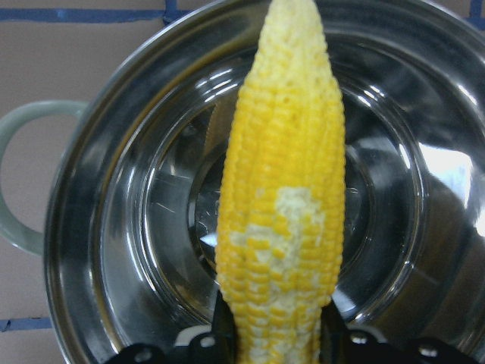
Q: Give me the depth of the corn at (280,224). Give it in cm. Tell me briefly.
A: 12 cm or so.
Q: I need to point straight at the corn. How much left/right, how much up/down (cm)? Tell me briefly.
A: You'd go 0 cm to the right and 5 cm up.
